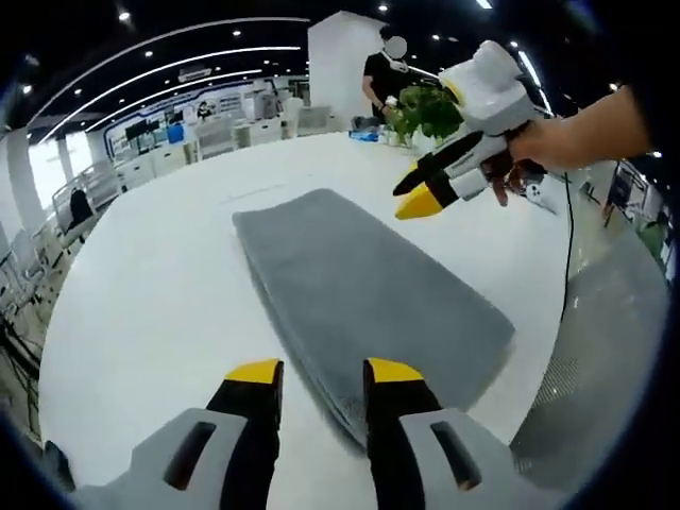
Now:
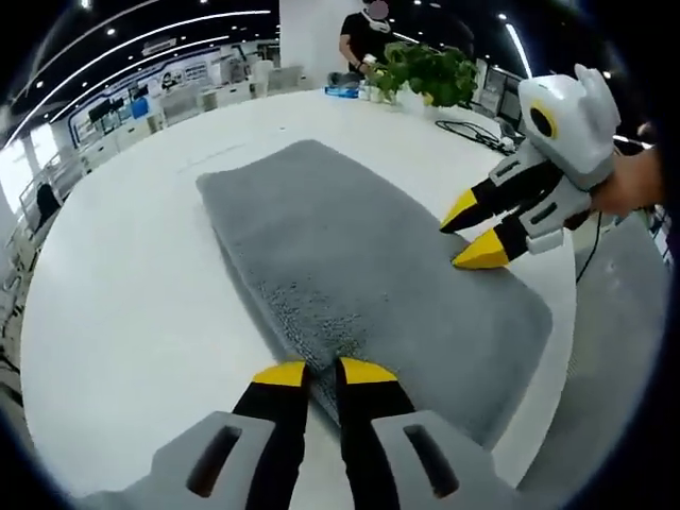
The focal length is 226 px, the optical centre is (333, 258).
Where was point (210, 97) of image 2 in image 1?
[244, 131]
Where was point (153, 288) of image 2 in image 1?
[195, 291]
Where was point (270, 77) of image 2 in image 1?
[300, 115]
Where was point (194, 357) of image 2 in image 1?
[222, 338]
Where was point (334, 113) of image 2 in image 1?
[354, 158]
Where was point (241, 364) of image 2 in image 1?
[256, 345]
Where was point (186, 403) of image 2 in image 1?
[209, 368]
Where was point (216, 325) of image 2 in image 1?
[242, 318]
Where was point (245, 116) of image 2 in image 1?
[276, 157]
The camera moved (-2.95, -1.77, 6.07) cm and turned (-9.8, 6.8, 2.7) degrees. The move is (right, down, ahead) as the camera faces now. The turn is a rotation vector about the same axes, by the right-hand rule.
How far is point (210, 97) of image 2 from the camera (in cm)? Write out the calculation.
In image 1: (244, 131)
Lens distortion: too large to triangulate
Estimated depth ≈ 172.2 cm
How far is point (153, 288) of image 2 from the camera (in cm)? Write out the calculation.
In image 1: (195, 291)
Lens distortion: too large to triangulate
Estimated depth ≈ 15.1 cm
